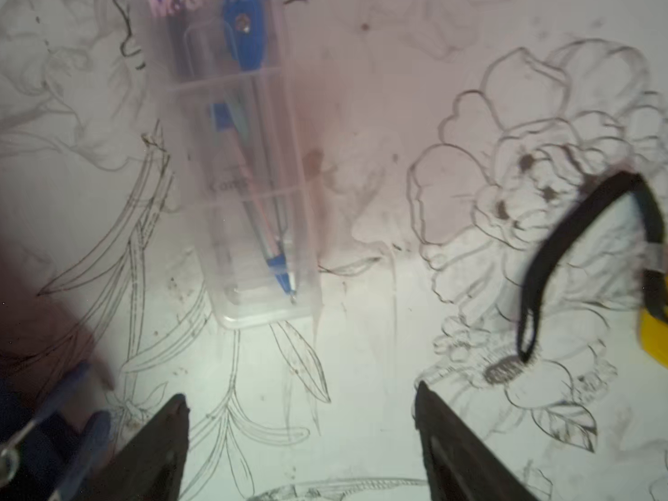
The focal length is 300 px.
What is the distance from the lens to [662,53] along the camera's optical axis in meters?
0.126

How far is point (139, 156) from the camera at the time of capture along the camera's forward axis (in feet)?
0.341

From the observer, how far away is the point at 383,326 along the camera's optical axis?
144mm

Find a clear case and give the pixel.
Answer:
(247, 161)

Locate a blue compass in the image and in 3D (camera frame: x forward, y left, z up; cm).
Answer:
(238, 34), at (8.7, 2.9, 6.1)

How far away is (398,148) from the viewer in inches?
4.71

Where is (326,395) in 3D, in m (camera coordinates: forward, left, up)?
(0.151, 0.005, -0.065)

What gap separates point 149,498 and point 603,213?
0.181 m

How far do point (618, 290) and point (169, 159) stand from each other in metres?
0.204

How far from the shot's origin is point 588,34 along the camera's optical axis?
11.9cm

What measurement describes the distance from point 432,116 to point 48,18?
13.4 cm

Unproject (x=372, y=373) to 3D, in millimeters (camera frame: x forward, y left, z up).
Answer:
(151, -17, -54)

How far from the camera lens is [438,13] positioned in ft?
0.353

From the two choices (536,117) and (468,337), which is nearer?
(536,117)

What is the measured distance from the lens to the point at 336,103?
11.0 centimetres

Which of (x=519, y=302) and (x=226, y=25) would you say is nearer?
(x=226, y=25)

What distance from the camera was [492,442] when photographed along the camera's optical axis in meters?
0.177

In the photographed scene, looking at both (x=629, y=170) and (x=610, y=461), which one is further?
(x=610, y=461)
